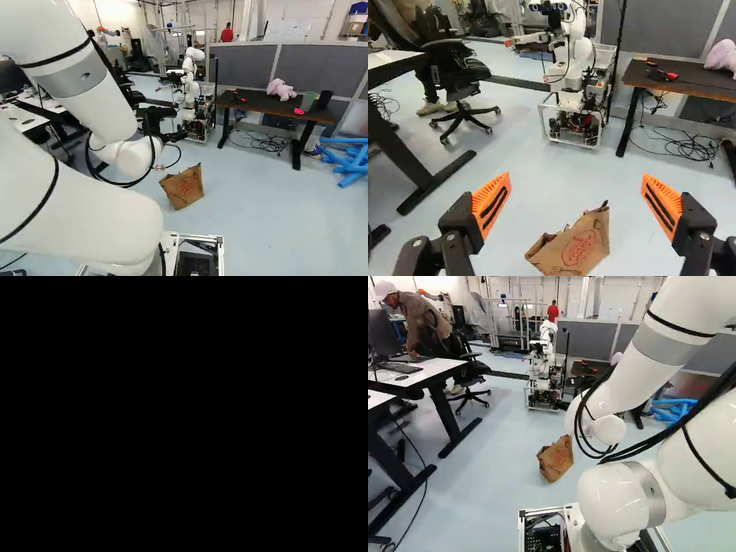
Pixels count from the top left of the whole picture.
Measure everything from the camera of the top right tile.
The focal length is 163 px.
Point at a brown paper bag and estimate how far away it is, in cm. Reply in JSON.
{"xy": [580, 250], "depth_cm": 71.3}
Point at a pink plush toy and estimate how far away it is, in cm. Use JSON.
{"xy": [732, 60], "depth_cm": 101.0}
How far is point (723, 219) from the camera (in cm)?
99.1
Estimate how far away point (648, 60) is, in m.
1.323
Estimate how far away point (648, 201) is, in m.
0.165
